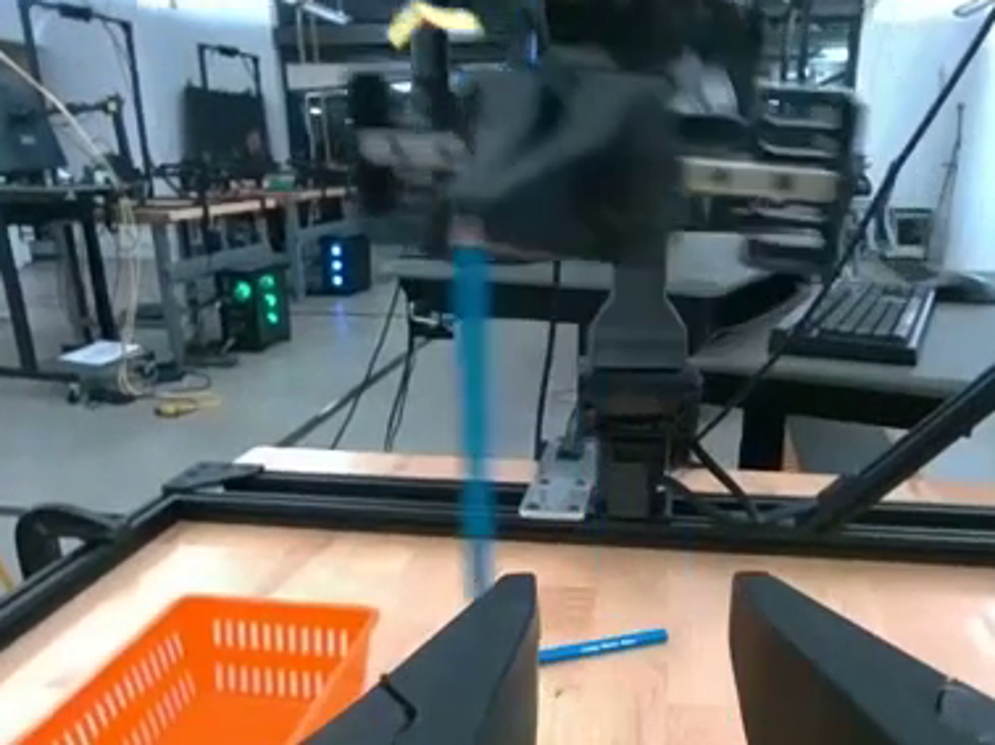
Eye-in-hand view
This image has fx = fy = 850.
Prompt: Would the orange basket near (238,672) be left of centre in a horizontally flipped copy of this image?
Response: no

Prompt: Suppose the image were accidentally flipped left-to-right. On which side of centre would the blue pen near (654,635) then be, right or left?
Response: left

